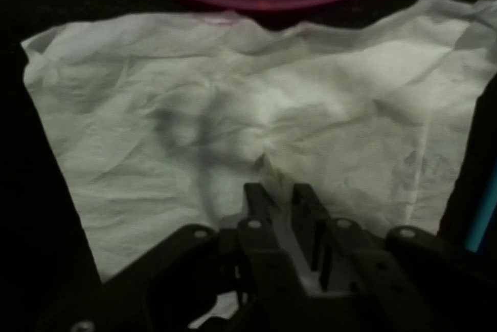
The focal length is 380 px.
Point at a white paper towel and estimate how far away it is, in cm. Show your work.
Pixel: (182, 99)
Edge pixels: (56, 155), (478, 96)
Apparent size = √((478 − 56)² + (155 − 96)²) = 426 px
True size ≈ 20.5 cm
Depth = focal length × true size ÷ apparent size = 380 × 20.5 ÷ 426 = 18.3 cm
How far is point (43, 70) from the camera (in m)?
0.169
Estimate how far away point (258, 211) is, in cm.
13.9
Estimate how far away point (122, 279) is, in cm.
9.8
